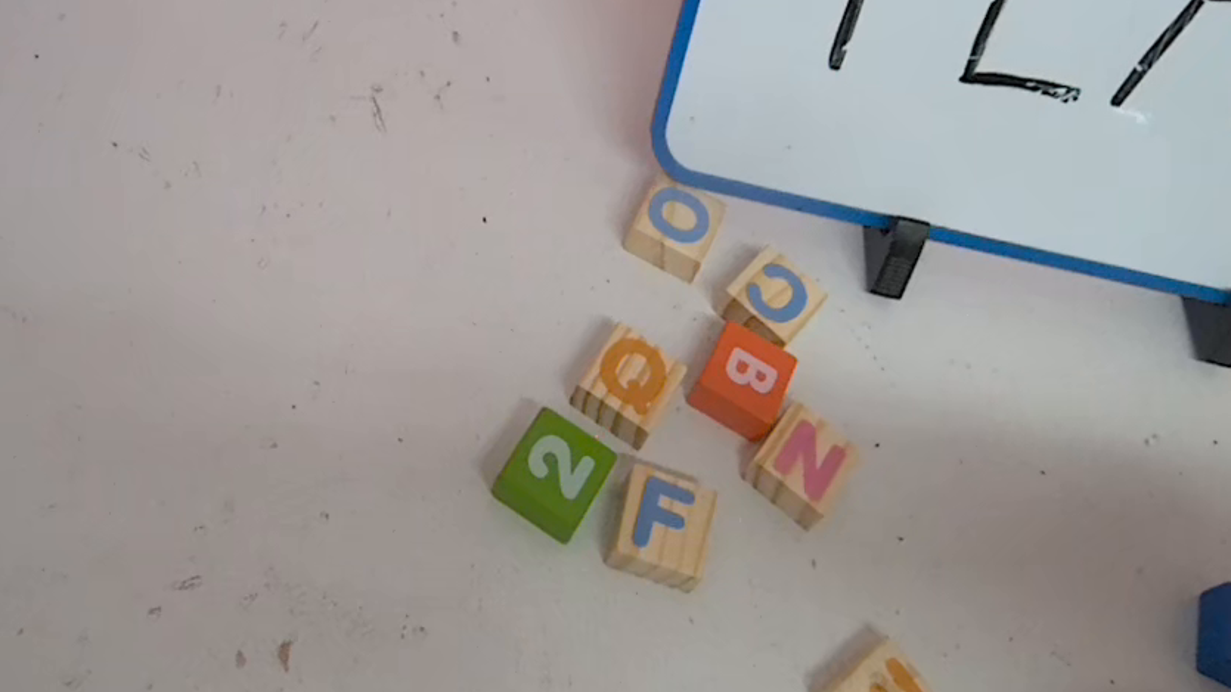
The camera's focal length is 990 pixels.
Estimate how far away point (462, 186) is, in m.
0.380
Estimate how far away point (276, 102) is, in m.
0.380
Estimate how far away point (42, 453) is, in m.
0.303
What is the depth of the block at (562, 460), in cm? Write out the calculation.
Physical size ≈ 3.3 cm
Edges: (525, 518), (583, 429)
Size in the image = sqrt((583 - 525)^2 + (518 - 429)^2) = 106 px
Distance = focal length * physical size / size in the image = 990 * 3.3 / 106 = 30.8 cm
